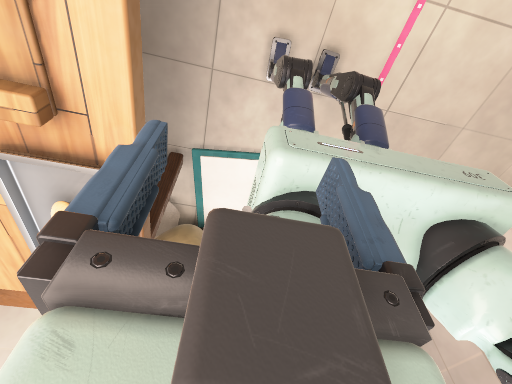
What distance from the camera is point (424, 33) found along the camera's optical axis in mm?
999

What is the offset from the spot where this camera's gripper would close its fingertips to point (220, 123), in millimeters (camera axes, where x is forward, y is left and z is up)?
(1079, 164, 305)

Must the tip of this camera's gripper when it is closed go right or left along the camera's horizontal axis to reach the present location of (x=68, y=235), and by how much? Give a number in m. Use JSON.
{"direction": "left", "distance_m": 0.050}

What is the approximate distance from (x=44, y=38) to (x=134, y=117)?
147 millimetres

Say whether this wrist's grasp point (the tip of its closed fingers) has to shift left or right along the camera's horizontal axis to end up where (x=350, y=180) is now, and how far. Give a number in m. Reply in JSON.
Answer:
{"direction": "right", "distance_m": 0.054}

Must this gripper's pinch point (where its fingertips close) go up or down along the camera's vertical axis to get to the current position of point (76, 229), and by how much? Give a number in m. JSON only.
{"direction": "down", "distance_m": 0.030}

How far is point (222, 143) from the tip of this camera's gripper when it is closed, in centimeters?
118.1

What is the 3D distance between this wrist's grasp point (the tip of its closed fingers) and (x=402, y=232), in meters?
0.297

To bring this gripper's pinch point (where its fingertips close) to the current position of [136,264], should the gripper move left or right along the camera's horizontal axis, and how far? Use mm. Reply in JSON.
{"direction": "left", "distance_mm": 26}

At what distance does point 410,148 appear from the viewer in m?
1.323

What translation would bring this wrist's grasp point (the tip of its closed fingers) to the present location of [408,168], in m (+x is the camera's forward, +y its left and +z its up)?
(0.191, -0.207, 0.012)

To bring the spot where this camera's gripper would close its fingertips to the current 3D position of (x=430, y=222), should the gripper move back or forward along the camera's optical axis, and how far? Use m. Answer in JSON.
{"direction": "forward", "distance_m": 0.210}

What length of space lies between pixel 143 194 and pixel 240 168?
1.250 metres

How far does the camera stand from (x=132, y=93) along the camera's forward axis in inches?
16.34

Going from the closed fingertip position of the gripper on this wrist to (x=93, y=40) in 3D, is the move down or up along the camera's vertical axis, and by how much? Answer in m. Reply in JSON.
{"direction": "up", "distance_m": 0.192}

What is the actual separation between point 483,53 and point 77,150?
1.439 m

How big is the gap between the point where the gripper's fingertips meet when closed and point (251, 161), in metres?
1.187

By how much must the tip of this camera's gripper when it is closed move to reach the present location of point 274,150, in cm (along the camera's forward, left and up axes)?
(15.7, -2.7, 3.1)

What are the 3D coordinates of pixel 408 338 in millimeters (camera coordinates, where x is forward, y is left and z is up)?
(67, -39, -38)

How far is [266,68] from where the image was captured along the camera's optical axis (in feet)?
3.542
